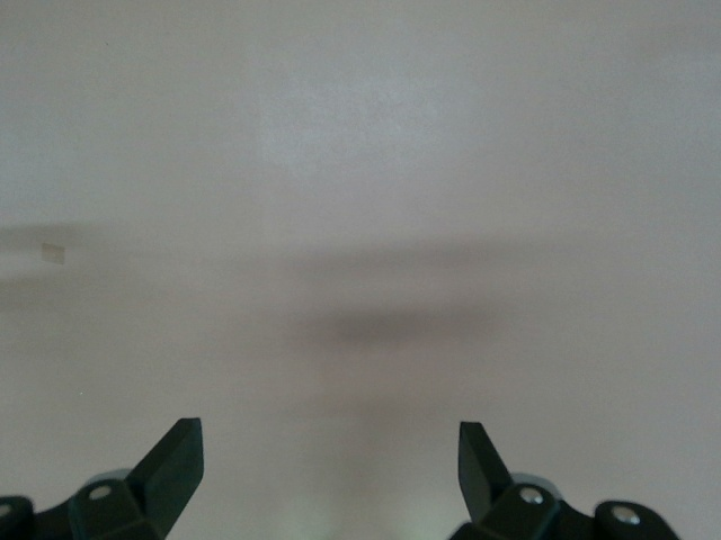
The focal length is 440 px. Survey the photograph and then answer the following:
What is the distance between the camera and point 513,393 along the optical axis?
1.872 ft

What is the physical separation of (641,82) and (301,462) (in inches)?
25.05

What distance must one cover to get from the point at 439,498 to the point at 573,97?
0.547 m

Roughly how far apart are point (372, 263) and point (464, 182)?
0.485 feet

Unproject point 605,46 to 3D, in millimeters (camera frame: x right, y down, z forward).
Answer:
(272, -253, 484)

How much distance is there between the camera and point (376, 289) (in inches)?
21.59

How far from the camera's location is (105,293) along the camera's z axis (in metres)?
0.561

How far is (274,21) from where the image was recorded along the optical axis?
0.490 metres

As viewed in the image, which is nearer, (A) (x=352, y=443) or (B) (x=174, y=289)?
(B) (x=174, y=289)

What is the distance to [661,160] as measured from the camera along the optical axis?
1.663ft

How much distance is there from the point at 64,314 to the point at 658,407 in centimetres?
79.1

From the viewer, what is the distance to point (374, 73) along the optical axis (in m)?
0.498

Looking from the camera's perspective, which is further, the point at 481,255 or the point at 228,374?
the point at 228,374

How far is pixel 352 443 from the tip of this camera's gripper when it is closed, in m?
0.464

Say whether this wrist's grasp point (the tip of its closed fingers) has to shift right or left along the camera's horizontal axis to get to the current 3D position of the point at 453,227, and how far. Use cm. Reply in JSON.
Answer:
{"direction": "right", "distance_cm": 12.0}

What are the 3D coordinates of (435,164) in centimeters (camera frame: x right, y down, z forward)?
(8.5, -12.7, 51.6)

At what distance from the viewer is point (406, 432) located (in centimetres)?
58.7

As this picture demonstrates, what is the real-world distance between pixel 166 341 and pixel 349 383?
24.8 cm

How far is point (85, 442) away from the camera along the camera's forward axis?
60.6 centimetres

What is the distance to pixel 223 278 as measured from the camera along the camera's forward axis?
55.2 centimetres

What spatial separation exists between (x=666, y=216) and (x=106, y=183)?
0.682 meters

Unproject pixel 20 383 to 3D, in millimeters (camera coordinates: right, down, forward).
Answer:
(-468, 152, 590)

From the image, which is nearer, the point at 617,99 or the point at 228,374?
the point at 617,99

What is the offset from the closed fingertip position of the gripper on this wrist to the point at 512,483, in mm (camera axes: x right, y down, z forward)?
(50, -3, -48)

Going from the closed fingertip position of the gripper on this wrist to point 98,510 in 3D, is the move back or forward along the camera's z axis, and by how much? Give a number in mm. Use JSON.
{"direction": "back", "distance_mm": 64}
